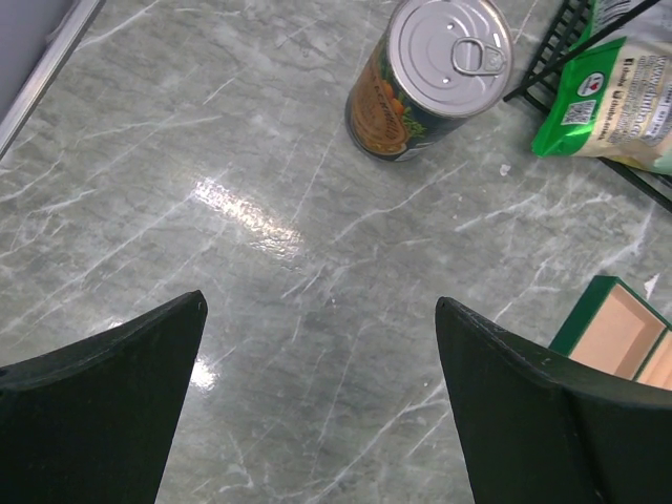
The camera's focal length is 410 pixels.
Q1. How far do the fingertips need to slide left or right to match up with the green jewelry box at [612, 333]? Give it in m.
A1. right: 0.248

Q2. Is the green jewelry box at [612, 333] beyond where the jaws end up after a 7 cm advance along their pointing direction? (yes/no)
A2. Yes.

